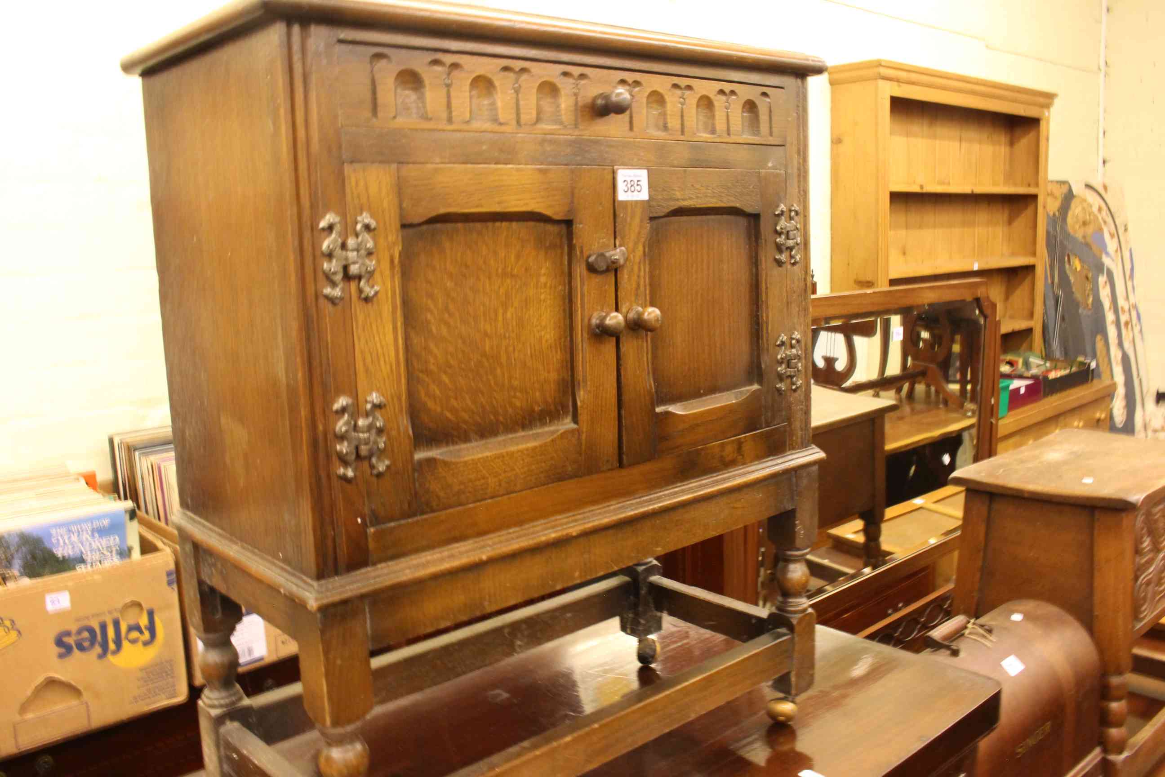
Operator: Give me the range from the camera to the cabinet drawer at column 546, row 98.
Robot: Approx. 5.0 ft
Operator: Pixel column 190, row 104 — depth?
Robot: Approx. 4.9 ft
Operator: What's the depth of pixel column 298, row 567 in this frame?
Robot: Approx. 4.7 ft
